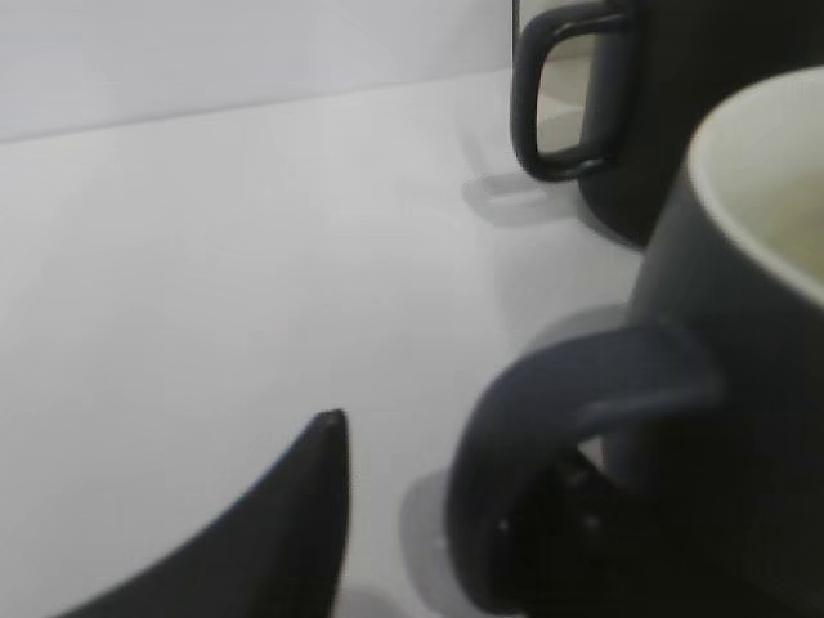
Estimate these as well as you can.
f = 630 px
What does the arm have to do, in the gripper's frame, to bring its fingertips to the cup at [733, 322], in millimeters? right 40 / up 42 / back 22
